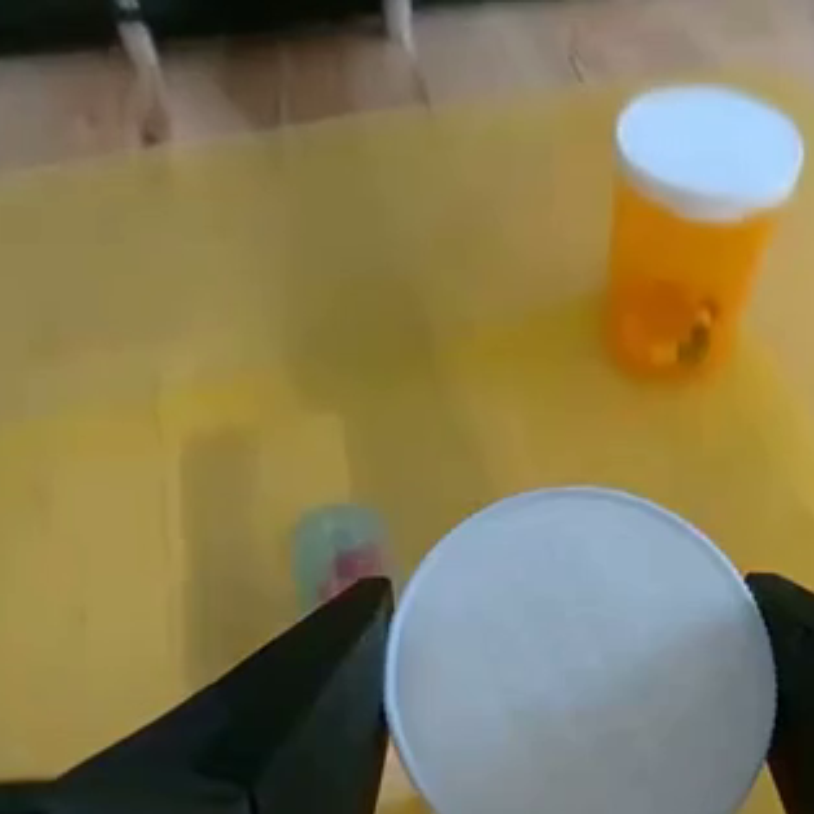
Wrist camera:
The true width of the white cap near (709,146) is 4 cm.
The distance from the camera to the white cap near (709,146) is 19 cm.
